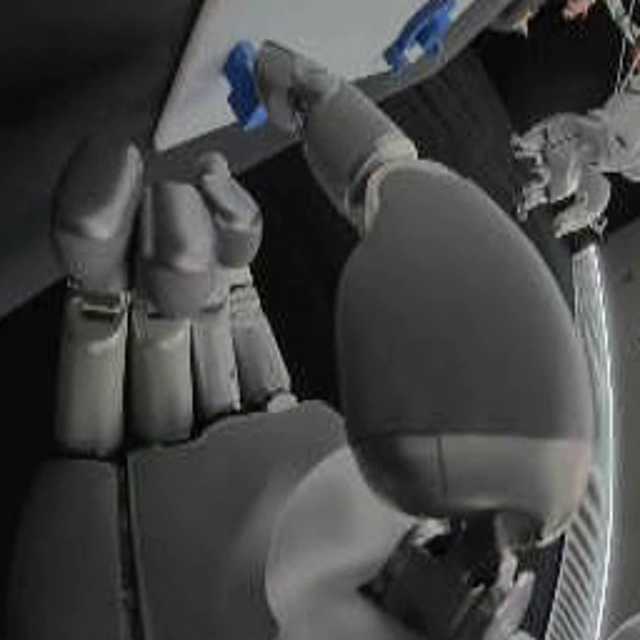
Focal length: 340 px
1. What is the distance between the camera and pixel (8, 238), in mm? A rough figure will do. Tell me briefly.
Its depth is about 116 mm.
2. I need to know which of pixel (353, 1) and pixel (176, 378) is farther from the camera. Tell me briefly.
My answer is pixel (353, 1).
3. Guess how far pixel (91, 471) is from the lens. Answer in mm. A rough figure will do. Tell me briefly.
It's about 71 mm away.
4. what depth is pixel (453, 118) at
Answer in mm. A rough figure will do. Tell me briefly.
1447 mm, roughly.
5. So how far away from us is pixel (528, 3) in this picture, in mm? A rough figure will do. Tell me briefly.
Somewhere near 1032 mm.
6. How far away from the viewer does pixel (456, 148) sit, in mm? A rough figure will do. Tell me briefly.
1389 mm.
